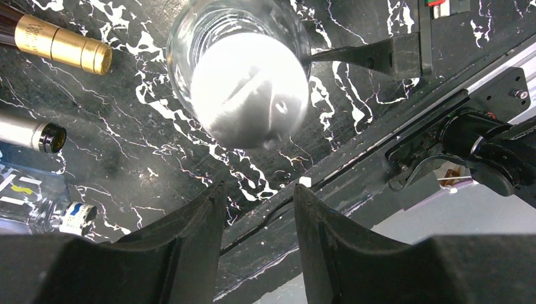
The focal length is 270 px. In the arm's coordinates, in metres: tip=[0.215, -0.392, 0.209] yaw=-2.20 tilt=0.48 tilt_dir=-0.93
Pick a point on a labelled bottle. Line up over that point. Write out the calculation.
Labelled bottle: pixel (38, 135)
Where the gripper would land: (236, 104)
Offset right in the image ~ -0.183 m
Offset up in the image ~ -0.006 m
Image right, in the arm's axes = (cos(yaw), sin(yaw)) = (cos(-2.20), sin(-2.20)) = (-0.589, -0.808)
Image up, in the arm's axes = (-sin(yaw), cos(yaw)) = (0.808, -0.589)
Move = offset right * image right + offset up * image up = -0.183 * (-0.589, -0.808) + (-0.006) * (0.808, -0.589) = (0.103, 0.151) m
Target = tip + move = (0.215, -0.392) + (0.103, 0.151) = (0.318, -0.241) m
Length of the move = sqrt(0.103**2 + 0.151**2) = 0.183 m
Lined up to begin with (within 0.02 m)? 0.183 >= 0.02, so no
